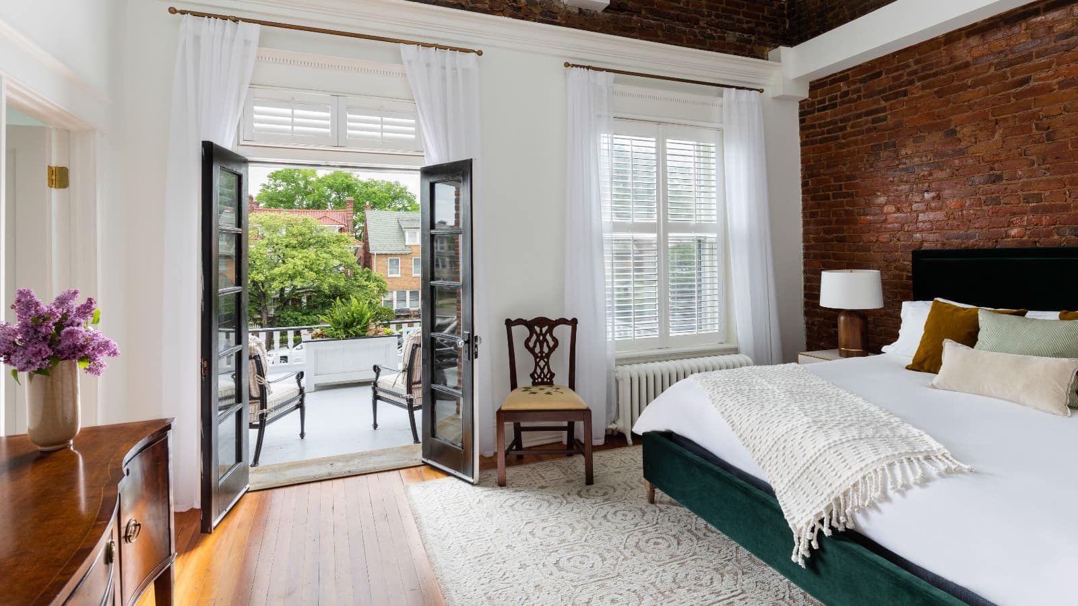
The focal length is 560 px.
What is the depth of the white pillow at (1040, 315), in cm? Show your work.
Endpoints: (1026, 314), (1058, 315)
Physical span ≈ 17.8 cm
Apparent span = √((1058 − 1026)² + (315 − 314)²) = 32 px
Distance from the camera = focal length × physical span / apparent span = 560 × 17.8 / 32 = 311.5 cm
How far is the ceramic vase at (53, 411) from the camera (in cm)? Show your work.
Endpoints: (59, 362), (60, 449)
Physical span ≈ 24.4 cm
Apparent span = √((60 − 59)² + (449 − 362)²) = 87 px
Distance from the camera = focal length × physical span / apparent span = 560 × 24.4 / 87 = 157.1 cm
